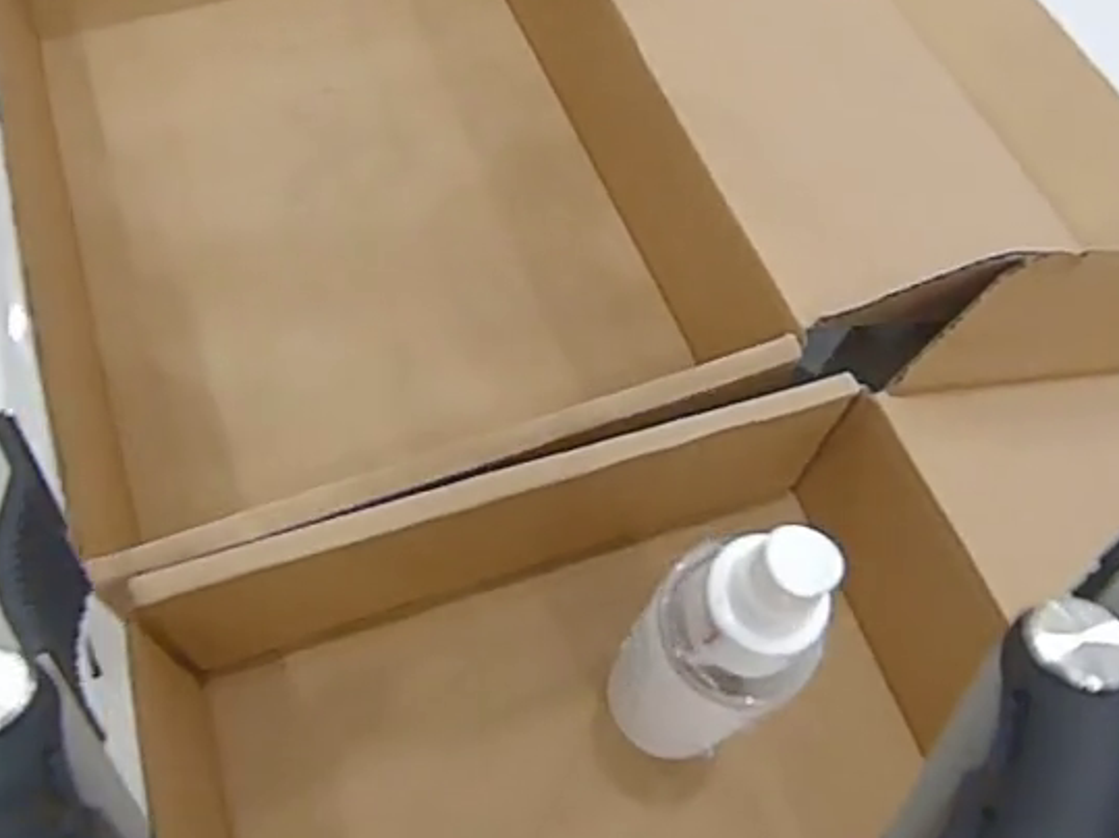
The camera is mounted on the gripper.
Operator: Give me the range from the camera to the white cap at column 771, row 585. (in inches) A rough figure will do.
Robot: 8 inches
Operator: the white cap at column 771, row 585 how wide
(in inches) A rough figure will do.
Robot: 1 inch
